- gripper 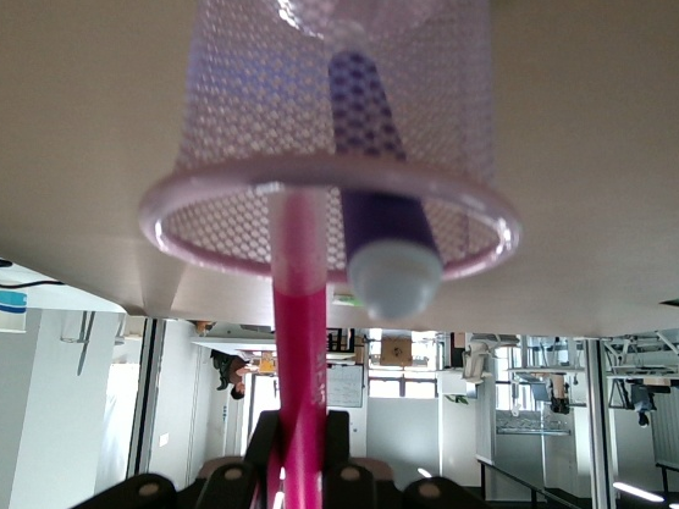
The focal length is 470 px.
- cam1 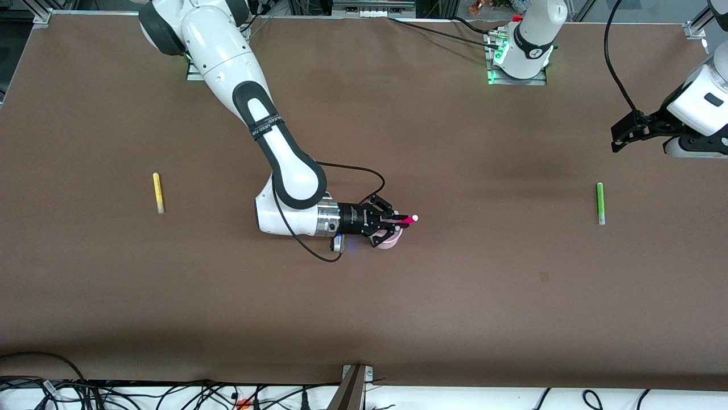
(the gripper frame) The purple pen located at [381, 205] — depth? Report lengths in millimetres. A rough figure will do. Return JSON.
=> {"answer_mm": 85}
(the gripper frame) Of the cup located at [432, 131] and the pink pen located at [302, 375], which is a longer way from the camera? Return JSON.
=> {"answer": "pink pen"}
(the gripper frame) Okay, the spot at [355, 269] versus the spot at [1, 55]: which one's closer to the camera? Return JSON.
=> {"answer": "spot at [355, 269]"}
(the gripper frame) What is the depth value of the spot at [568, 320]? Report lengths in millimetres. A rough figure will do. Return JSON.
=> {"answer_mm": 970}
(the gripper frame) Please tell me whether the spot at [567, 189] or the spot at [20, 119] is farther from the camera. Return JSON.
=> {"answer": "spot at [567, 189]"}
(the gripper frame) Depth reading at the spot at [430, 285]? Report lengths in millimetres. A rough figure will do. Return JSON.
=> {"answer_mm": 84}
